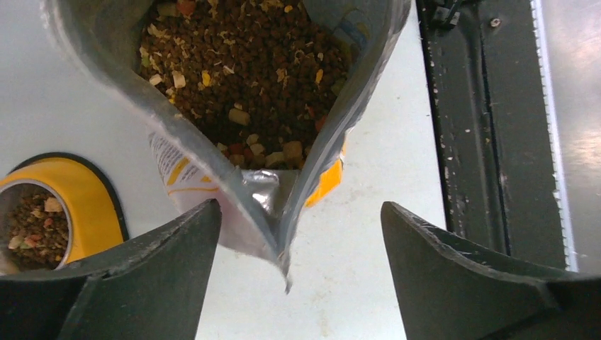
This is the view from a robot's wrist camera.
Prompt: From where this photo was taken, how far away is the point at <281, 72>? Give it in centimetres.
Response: 24.4 cm

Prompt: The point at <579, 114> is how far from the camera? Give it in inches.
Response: 13.7 in

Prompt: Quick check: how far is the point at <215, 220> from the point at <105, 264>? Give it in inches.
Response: 2.7 in

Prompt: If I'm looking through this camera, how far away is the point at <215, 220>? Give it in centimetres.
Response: 14.3 cm

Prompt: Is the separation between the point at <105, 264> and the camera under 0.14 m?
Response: Yes

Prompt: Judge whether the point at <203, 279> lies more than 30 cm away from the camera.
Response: No

